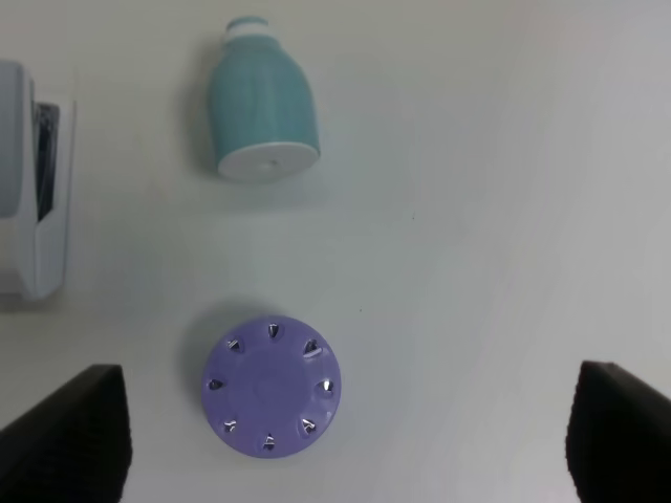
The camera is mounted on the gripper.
Looking at this photo, what's the depth of the stapler at 37,200? Answer: 393 millimeters
Which is farther from the spot the photo was taken from, the sharpener at 262,105 or the surface at 362,305? Answer: the surface at 362,305
From the camera's point of view, is the surface at 618,326 or the surface at 279,158 farther away? Answer: the surface at 618,326
What's the distance to the surface at 615,337 from the camera position? Answer: 417 millimeters
Distance of the surface at 376,310 from the lens? Answer: 413 millimeters
What depth does the camera see the surface at 473,47 at? Answer: 457 millimeters
How far is the surface at 464,154 from me, looking through this camera? Answer: 439 millimeters
